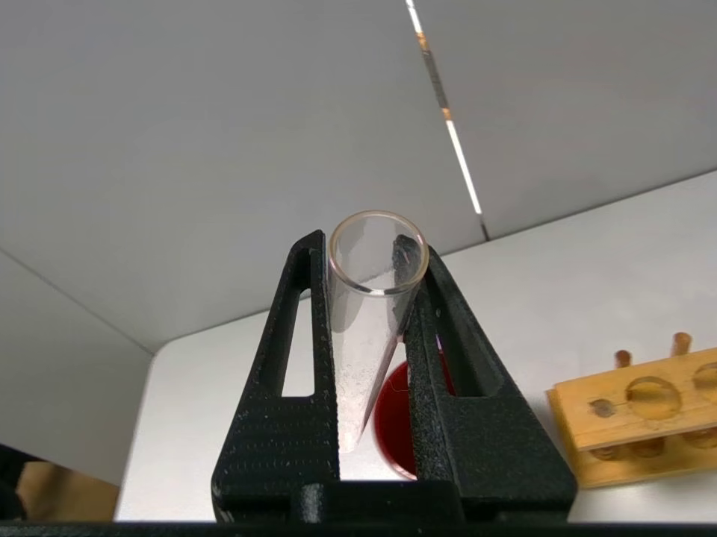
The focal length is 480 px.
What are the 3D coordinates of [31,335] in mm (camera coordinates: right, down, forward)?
(-382, 79, 532)

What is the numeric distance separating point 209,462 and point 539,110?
40.2cm

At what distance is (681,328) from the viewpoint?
13.76 inches

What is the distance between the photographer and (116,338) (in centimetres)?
54.8

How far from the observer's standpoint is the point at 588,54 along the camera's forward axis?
32.8 cm

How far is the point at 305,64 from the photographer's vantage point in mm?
316

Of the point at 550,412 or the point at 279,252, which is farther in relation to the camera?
the point at 279,252

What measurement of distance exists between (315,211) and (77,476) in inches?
59.34

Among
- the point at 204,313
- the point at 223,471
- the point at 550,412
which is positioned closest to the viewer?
the point at 223,471

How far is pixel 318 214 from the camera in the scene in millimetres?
419

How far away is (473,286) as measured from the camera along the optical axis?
437mm

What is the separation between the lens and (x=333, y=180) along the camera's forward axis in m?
0.393

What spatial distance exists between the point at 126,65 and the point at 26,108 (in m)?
0.084

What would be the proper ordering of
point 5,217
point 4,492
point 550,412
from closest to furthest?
point 550,412, point 5,217, point 4,492

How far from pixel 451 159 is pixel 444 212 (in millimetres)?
58

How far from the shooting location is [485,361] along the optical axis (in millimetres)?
89

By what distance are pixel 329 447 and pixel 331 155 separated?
321mm

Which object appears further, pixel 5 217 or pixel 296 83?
pixel 5 217

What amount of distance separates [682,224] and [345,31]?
0.990 feet

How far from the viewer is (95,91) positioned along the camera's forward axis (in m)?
0.314

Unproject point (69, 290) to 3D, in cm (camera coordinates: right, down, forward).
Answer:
(-29.8, 2.3, 47.3)

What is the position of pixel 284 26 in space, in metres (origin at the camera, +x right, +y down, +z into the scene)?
(-0.046, -0.151, 0.295)

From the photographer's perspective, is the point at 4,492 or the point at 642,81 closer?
the point at 642,81
